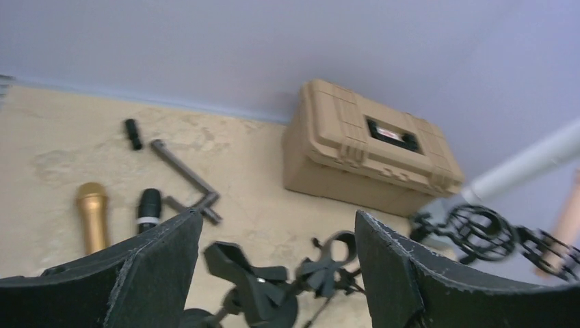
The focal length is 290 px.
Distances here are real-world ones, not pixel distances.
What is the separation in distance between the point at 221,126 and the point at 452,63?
0.735 metres

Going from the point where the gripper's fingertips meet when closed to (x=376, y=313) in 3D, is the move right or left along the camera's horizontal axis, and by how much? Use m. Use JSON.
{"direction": "right", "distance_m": 0.038}

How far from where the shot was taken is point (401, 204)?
0.813 m

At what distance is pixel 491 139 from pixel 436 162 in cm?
26.4

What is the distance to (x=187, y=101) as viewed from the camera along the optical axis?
77.2 centimetres

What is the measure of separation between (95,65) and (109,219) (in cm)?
35.6

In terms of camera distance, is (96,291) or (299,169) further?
(299,169)

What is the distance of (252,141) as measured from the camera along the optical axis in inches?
31.45

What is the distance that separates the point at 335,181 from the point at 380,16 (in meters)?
0.425

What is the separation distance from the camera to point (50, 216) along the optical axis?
484 mm

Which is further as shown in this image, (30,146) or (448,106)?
(448,106)

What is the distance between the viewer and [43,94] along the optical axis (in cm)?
61.3

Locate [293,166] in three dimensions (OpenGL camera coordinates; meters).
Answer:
(-0.004, 0.000, -0.706)

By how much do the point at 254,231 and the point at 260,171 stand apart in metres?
0.171

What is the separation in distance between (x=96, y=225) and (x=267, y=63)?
1.707ft

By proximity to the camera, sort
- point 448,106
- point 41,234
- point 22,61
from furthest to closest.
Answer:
point 448,106 → point 22,61 → point 41,234

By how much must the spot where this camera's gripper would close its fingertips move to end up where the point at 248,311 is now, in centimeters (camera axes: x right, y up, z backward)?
(-3.0, -9.7, -9.5)

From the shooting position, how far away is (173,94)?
74.9 cm

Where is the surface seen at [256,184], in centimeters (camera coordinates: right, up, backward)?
(-9.3, -4.3, -71.5)

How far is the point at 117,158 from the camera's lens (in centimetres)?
59.9

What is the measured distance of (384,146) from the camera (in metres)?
0.656

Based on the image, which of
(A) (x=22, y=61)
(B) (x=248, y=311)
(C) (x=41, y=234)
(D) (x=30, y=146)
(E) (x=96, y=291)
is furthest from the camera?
(A) (x=22, y=61)

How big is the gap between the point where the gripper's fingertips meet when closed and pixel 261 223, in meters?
0.520

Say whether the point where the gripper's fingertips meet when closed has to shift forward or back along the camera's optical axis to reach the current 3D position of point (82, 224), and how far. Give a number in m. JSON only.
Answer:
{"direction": "forward", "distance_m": 0.326}

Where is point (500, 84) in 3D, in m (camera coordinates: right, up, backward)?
(0.587, 0.234, -0.829)

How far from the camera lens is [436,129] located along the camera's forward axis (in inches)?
32.89

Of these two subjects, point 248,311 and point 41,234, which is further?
point 41,234
